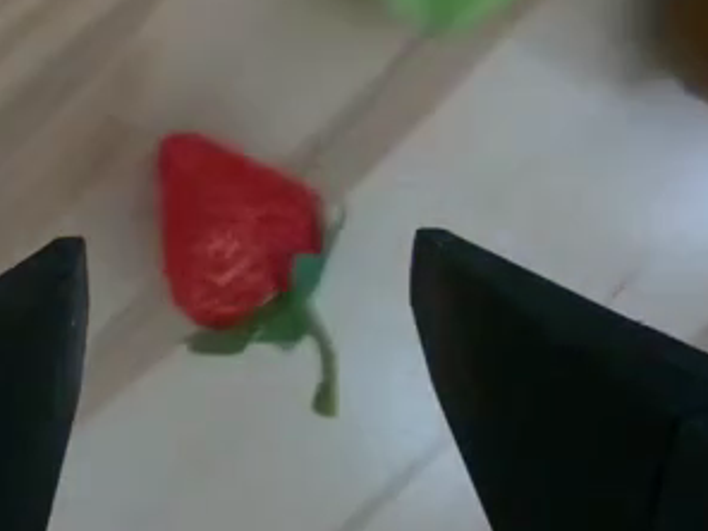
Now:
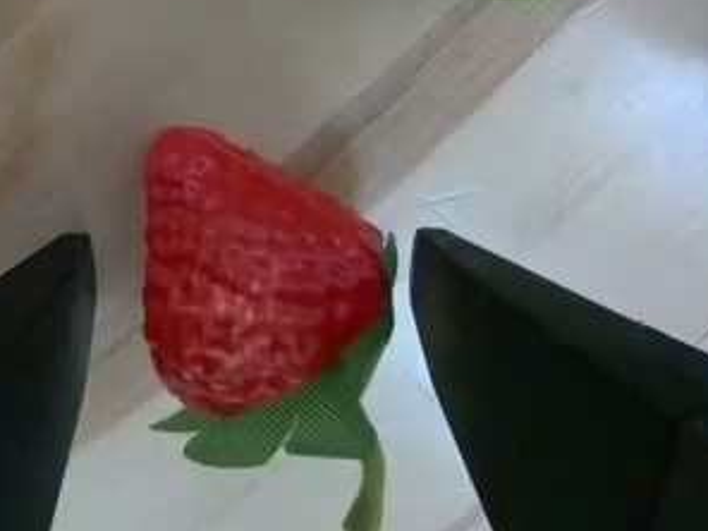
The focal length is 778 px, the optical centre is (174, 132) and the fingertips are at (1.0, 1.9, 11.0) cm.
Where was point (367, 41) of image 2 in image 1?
[343, 72]
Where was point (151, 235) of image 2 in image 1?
[166, 203]
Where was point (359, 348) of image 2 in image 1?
[303, 269]
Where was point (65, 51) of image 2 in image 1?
[144, 74]
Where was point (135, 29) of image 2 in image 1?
[189, 61]
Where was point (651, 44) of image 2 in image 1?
[547, 72]
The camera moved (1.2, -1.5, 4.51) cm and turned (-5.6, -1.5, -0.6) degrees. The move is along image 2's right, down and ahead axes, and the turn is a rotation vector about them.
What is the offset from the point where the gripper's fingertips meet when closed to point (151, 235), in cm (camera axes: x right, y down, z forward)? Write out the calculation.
Match in image 1: (166, 203)
Lens distortion: small
Corrected for the turn = (166, 203) rotated by (5.6, 1.5, 0.6) degrees = (186, 127)
Shift in y = 127 - 235 = -108 px
Pixels from centre = 127 - 132 = -5 px
Depth = (focal length * move down - pixels from centre * move ahead) / shift = (778 * (-1.5) - (-5) * 4.51) / (-108) = (-1167 - (-22.55)) / (-108) = -1144.45 / (-108) = 10.6 cm
Right of the camera = (x - centre x) * depth / focal length = (151 - 174) * 10.6 / 778 = -0.3 cm
Down from the camera = (y - centre y) * depth / focal length = (235 - 132) * 10.6 / 778 = 1.4 cm
Offset = (right, down, depth) - fingertips = (-0.3, 1.4, 10.6) - (1.0, 1.9, 11.0) = (-1.3, -0.5, -0.4) cm
Between the fingers? yes
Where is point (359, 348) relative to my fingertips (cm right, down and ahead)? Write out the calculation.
Match in image 1: (303, 269)
Lens distortion: small
Corrected for the turn = (303, 269) rotated by (5.6, 1.5, 0.6) degrees = (321, 194)
Shift in y = 194 - 348 = -154 px
Pixels from centre = 194 - 132 = 62 px
Depth = (focal length * move down - pixels from centre * move ahead) / shift = (778 * (-1.5) - 62 * 4.51) / (-154) = (-1167 - 279.62) / (-154) = -1446.62 / (-154) = 9.4 cm
Right of the camera = (x - centre x) * depth / focal length = (359 - 174) * 9.4 / 778 = 2.2 cm
Down from the camera = (y - centre y) * depth / focal length = (348 - 132) * 9.4 / 778 = 2.6 cm
Offset = (right, down, depth) - fingertips = (2.2, 2.6, 9.4) - (1.0, 1.9, 11.0) = (1.2, 0.7, -1.6) cm
Between the fingers? yes
